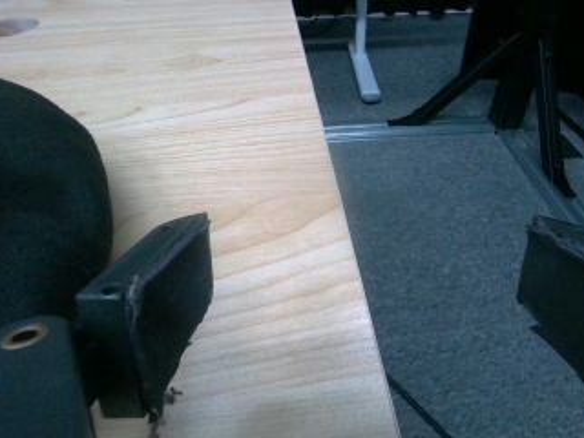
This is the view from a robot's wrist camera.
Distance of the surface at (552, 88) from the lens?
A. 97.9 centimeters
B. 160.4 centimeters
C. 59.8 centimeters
A
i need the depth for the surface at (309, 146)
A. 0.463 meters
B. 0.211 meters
B
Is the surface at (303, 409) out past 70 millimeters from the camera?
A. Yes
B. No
A
